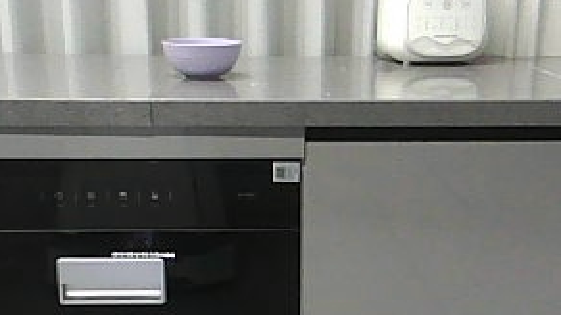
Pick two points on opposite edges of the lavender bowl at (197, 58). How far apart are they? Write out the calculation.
True size ≈ 11.3 cm
Opposite edges: (168, 58), (237, 58)
Size in the image = 237 − 168 = 69 px
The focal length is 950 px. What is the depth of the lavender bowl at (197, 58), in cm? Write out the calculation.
Distance = focal length × true size ÷ size in the image = 950 × 11.3 ÷ 69 = 155.6 cm
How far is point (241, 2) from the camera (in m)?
1.970
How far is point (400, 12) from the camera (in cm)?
178.0
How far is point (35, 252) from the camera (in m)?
1.452
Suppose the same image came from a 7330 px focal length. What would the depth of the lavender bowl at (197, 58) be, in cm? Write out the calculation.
Distance = focal length × true size ÷ size in the image = 7330 × 11.3 ÷ 69 = 1200.4 cm
